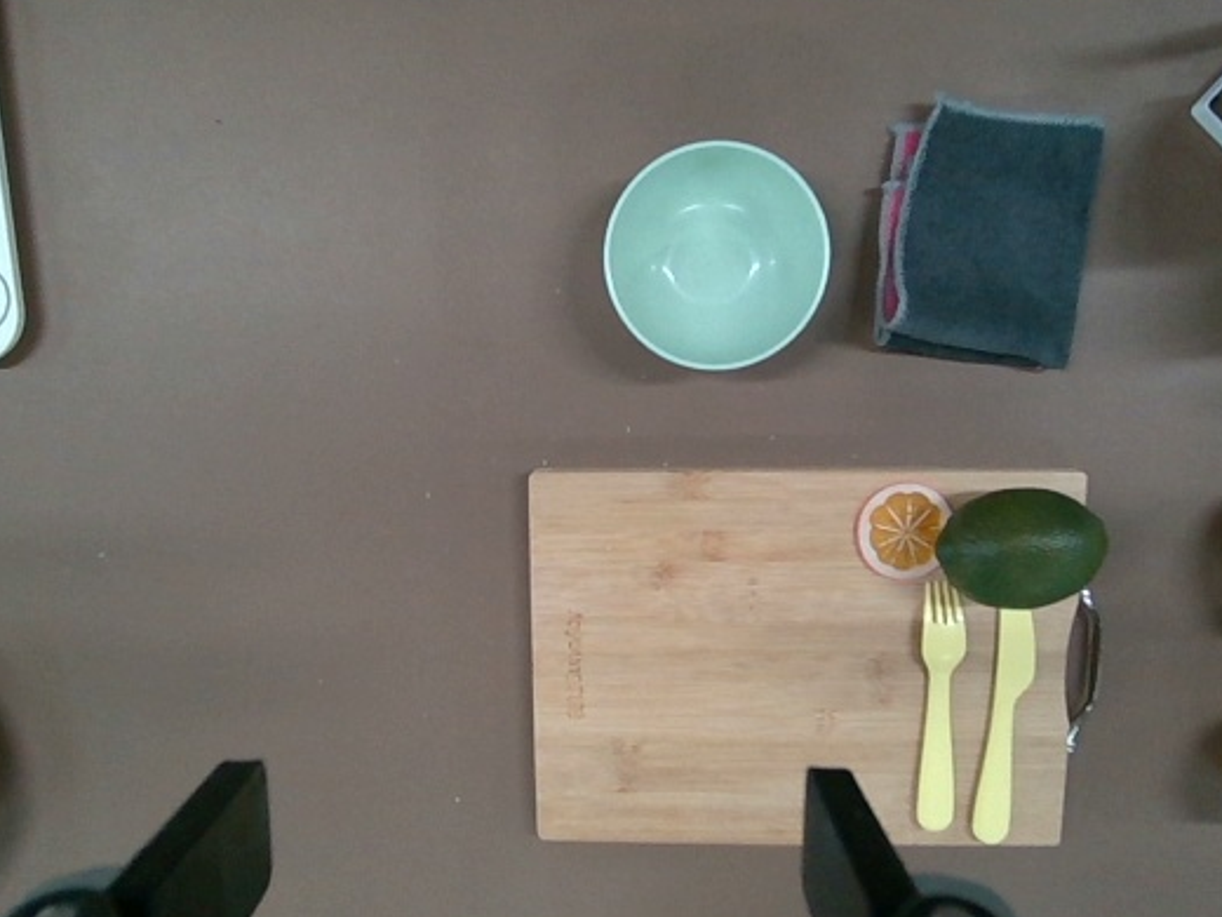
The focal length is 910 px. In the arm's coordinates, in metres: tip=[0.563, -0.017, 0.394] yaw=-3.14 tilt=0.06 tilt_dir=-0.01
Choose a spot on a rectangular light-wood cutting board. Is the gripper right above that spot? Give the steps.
Rectangular light-wood cutting board: pixel (722, 652)
Spot straight below the gripper: (617, 483)
Offset right in the picture ≈ 0.063 m
Offset up in the picture ≈ -0.105 m
Picture right, in the arm's axes = (cos(yaw), sin(yaw)) = (cos(-3.14), sin(-3.14)) = (-1.000, -0.002)
Picture up, in the arm's axes = (-sin(yaw), cos(yaw)) = (0.002, -1.000)
Move = offset right × picture right + offset up × picture up = 0.063 × (-1.000, -0.002) + (-0.105) × (0.002, -1.000) = (-0.063, 0.105) m
Target = tip + move = (0.563, -0.017) + (-0.063, 0.105) = (0.500, 0.088) m
Distance to move = √((-0.063)² + 0.105²) = 0.122 m
Lined up (within 0.02 m)? 0.122 ≥ 0.02, so no
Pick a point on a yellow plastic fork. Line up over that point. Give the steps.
Yellow plastic fork: pixel (941, 600)
Spot straight below the gripper: (617, 483)
Offset right in the picture ≈ 0.191 m
Offset up in the picture ≈ -0.070 m
Picture right, in the arm's axes = (cos(yaw), sin(yaw)) = (cos(-3.14), sin(-3.14)) = (-1.000, -0.002)
Picture up, in the arm's axes = (-sin(yaw), cos(yaw)) = (0.002, -1.000)
Move = offset right × picture right + offset up × picture up = 0.191 × (-1.000, -0.002) + (-0.070) × (0.002, -1.000) = (-0.191, 0.070) m
Target = tip + move = (0.563, -0.017) + (-0.191, 0.070) = (0.372, 0.053) m
Distance to move = √((-0.191)² + 0.070²) = 0.203 m
Lined up to begin with (within 0.02 m)? 0.203 ≥ 0.02, so no
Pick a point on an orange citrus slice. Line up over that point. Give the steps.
Orange citrus slice: pixel (898, 525)
Spot straight below the gripper: (617, 483)
Offset right in the picture ≈ 0.165 m
Offset up in the picture ≈ -0.025 m
Picture right, in the arm's axes = (cos(yaw), sin(yaw)) = (cos(-3.14), sin(-3.14)) = (-1.000, -0.002)
Picture up, in the arm's axes = (-sin(yaw), cos(yaw)) = (0.002, -1.000)
Move = offset right × picture right + offset up × picture up = 0.165 × (-1.000, -0.002) + (-0.025) × (0.002, -1.000) = (-0.165, 0.025) m
Target = tip + move = (0.563, -0.017) + (-0.165, 0.025) = (0.398, 0.008) m
Distance to move = √((-0.165)² + 0.025²) = 0.167 m
Lined up to begin with (within 0.02 m)? 0.167 ≥ 0.02, so no
